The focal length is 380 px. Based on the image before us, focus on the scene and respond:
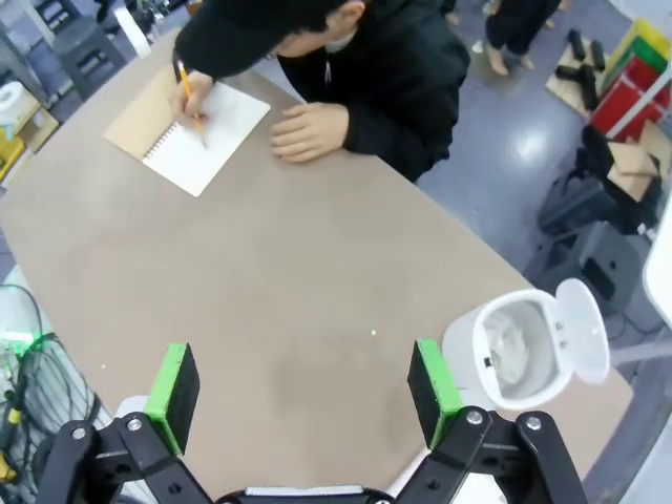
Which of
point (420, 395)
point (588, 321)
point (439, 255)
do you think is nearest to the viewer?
point (420, 395)

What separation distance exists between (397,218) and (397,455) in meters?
0.349

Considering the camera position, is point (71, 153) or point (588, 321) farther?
point (71, 153)

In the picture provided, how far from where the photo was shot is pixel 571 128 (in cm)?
170.7

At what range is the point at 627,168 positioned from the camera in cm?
106.3

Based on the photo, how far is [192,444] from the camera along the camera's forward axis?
48.6cm

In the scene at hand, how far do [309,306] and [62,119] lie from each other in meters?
2.147

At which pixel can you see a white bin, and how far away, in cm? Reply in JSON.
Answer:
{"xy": [473, 336], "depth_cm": 39.9}

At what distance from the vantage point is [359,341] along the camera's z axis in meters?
0.528

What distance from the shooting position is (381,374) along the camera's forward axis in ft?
1.691

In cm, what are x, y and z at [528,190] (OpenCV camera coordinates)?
(88.7, -32.5, 159.5)

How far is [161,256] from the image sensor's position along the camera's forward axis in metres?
0.562

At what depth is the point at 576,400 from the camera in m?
0.498

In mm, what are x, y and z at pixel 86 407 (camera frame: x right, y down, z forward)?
(-511, 301, 622)

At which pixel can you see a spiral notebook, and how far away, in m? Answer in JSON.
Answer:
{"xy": [205, 138], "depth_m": 0.616}

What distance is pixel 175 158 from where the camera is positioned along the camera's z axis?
609mm

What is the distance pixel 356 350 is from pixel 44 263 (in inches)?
22.82

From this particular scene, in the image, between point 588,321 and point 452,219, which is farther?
point 452,219

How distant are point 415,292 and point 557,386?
24.3 centimetres
